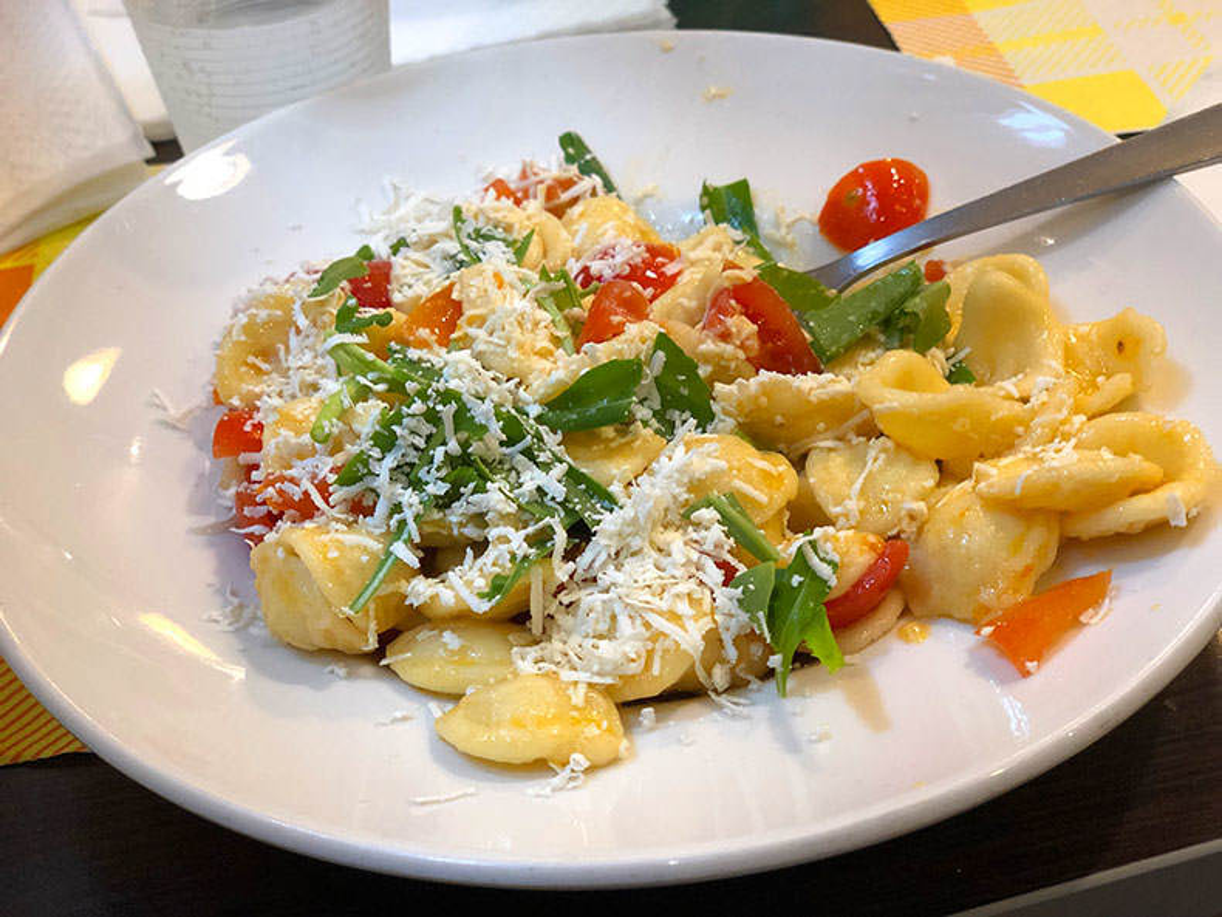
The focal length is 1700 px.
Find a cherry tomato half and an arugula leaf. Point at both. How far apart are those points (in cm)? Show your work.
Cherry tomato half: at (768, 328), depth ≈ 37.2 cm
Arugula leaf: at (802, 617), depth ≈ 31.4 cm
Gap across the image ≈ 5.8 cm
Depth gap = 37.2 − 31.4 = 5.8 cm
Total distance = √(gap across the image² + depth gap²) = √(5.8² + 5.8²) = 8.2 cm
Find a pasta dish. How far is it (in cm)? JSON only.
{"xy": [670, 458], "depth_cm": 34.2}
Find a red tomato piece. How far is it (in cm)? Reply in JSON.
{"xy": [1044, 619], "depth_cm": 31.0}
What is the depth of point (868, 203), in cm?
41.5
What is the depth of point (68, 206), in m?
0.489
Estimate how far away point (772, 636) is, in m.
0.317
